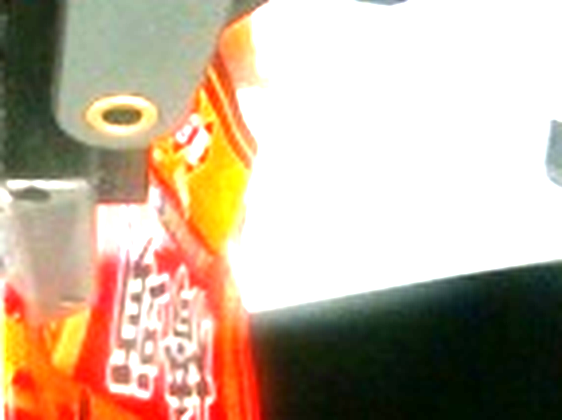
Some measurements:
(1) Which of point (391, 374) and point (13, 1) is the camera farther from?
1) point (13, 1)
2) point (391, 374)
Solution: 2
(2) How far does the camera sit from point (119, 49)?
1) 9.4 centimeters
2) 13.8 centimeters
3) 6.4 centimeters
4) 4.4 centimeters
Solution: 3
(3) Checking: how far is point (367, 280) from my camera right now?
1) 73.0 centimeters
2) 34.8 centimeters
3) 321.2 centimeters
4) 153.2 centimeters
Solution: 1
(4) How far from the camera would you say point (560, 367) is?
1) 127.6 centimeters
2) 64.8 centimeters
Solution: 1
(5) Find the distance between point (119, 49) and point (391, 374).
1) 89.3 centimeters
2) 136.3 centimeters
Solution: 2
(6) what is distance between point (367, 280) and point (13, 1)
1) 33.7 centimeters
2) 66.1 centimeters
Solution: 2
